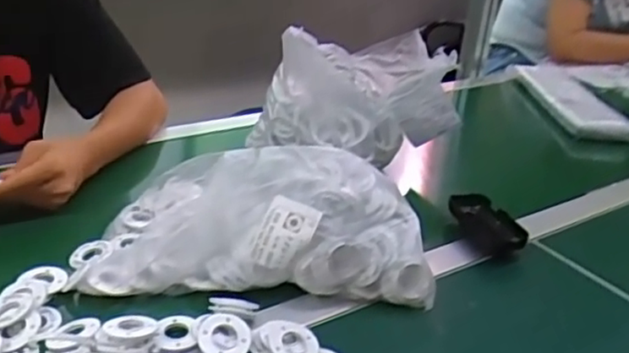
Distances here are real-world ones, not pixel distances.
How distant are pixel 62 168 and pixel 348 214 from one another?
318 mm

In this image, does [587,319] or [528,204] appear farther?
[528,204]

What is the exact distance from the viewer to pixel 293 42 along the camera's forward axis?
0.732m

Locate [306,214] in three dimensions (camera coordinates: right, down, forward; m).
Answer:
(-0.008, 0.035, 0.619)

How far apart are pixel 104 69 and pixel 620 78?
1.108 meters

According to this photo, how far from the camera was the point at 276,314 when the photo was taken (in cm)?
63.2

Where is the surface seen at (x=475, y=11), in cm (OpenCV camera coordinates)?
(32.1, -33.0, 130.9)

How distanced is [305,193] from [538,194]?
3.014ft

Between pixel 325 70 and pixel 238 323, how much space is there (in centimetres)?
31.7

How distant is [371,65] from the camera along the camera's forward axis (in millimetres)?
877

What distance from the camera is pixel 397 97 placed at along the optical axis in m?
0.835

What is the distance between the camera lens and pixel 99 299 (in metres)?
0.628

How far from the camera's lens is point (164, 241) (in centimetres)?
63.0

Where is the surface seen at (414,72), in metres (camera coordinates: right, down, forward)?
(0.131, -0.137, 0.859)

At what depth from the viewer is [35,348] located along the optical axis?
0.522m

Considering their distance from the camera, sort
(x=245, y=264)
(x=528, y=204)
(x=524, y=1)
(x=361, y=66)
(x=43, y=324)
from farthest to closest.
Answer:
(x=524, y=1), (x=528, y=204), (x=361, y=66), (x=245, y=264), (x=43, y=324)

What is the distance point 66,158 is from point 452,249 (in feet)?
1.468

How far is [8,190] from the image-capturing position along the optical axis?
0.696 m

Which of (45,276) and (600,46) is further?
(600,46)

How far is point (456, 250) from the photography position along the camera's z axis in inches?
29.79

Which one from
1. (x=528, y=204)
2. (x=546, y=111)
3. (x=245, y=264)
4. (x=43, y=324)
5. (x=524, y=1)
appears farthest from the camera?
(x=524, y=1)

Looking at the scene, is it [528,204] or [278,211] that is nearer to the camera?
[278,211]

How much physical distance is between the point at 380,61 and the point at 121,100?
0.356m
